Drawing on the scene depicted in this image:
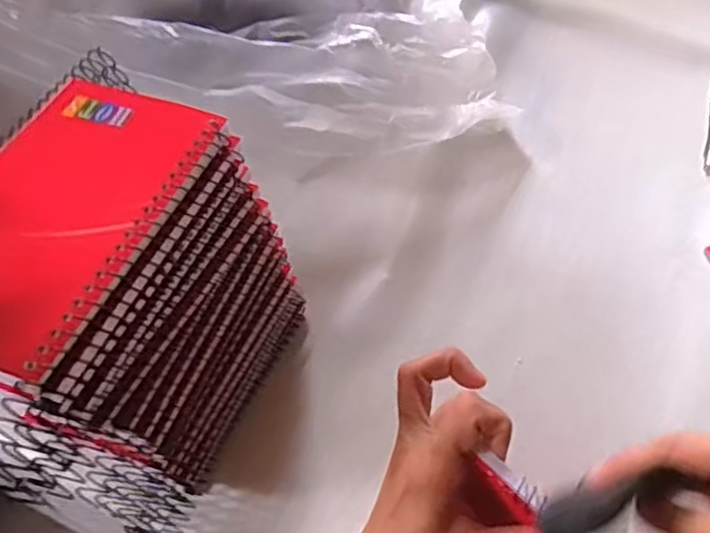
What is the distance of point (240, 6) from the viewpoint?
0.503 m

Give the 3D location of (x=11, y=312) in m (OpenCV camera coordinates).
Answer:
(-0.118, 0.015, 0.247)

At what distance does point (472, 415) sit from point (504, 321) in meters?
0.147

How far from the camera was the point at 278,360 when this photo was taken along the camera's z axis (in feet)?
1.411

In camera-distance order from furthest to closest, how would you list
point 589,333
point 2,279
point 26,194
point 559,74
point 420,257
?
1. point 559,74
2. point 420,257
3. point 589,333
4. point 26,194
5. point 2,279

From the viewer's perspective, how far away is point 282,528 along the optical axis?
0.384 m

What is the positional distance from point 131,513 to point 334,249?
0.212 meters

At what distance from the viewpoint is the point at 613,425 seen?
38.3 centimetres

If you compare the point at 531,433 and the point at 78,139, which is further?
the point at 531,433

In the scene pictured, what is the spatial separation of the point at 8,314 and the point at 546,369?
302 millimetres

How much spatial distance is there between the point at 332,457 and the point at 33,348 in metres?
0.205

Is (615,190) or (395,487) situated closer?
(395,487)

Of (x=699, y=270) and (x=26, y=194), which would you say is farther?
(x=699, y=270)

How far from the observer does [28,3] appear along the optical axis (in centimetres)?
48.1

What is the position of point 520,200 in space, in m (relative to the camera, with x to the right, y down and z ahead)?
(0.132, -0.052, 0.489)

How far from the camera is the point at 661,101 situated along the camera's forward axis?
0.532 m

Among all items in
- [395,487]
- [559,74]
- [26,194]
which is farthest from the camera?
[559,74]

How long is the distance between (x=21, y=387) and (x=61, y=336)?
0.066 feet

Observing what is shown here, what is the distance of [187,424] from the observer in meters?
0.349

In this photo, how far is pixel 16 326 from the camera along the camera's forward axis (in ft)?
0.798

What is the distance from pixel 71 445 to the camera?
277 mm

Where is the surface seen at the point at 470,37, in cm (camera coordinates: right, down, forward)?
(9.7, -18.9, 50.8)

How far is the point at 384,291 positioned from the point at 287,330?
71mm
